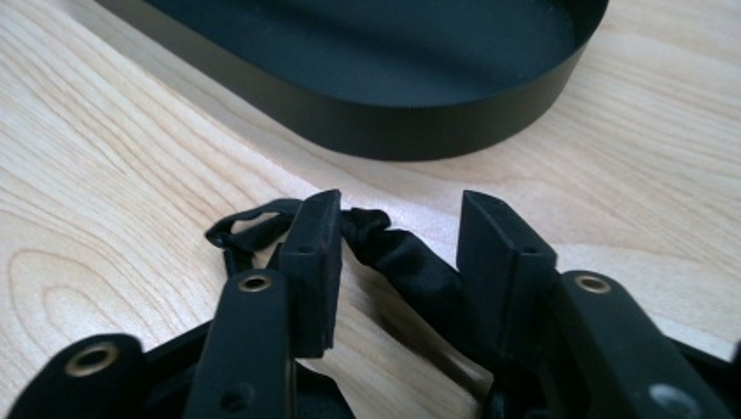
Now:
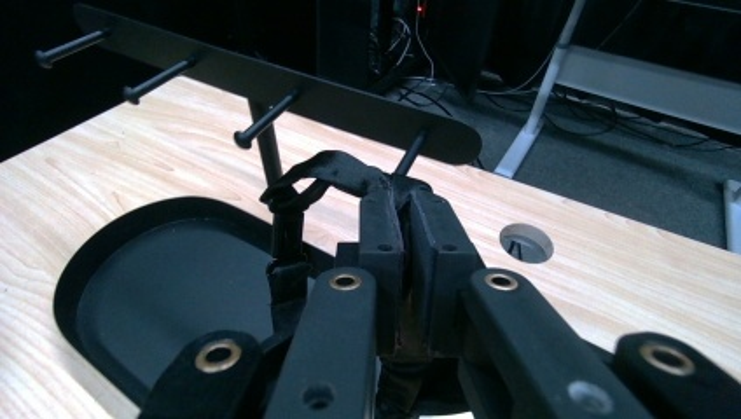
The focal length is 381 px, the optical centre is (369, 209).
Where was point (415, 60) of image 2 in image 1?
out of view
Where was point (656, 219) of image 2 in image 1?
out of view
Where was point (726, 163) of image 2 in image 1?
out of view
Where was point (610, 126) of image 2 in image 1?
out of view
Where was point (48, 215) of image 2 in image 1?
out of view
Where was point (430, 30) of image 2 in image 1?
out of view
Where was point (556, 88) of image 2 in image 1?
out of view
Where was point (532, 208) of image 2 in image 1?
out of view
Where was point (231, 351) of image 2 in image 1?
on the gripper
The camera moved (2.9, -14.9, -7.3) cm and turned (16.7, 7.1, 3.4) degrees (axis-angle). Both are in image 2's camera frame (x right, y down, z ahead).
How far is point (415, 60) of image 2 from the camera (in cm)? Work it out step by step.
In image 1: out of view, so can't triangulate
Estimated depth ≈ 181.0 cm
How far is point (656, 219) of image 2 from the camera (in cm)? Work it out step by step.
In image 1: out of view, so can't triangulate
Estimated depth ≈ 130.1 cm
